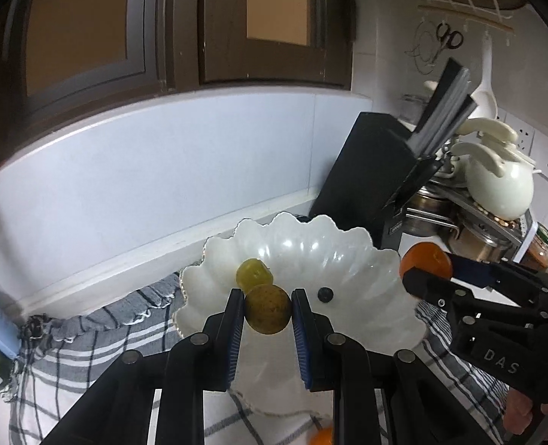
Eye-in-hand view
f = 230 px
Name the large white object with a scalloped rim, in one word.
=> Bowl
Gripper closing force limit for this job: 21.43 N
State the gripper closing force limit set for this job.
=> 21.43 N
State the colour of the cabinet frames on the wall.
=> Dark brown
Depth ordering question: the point at 146,360 in front of the point at 255,242 relative to the camera?
=> yes
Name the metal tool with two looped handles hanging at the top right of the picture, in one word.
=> Scissors
How distant is the checked cloth seen at 92,342 from the white scalloped bowl seen at 365,251 in mm? Just the number.
=> 416
Given the white scalloped bowl seen at 365,251 and the brownish-yellow round fruit seen at 267,309, return the one closer to the camera.
=> brownish-yellow round fruit
Report the depth value at the point at 78,220. In mm, please. Just the number.
=> 223
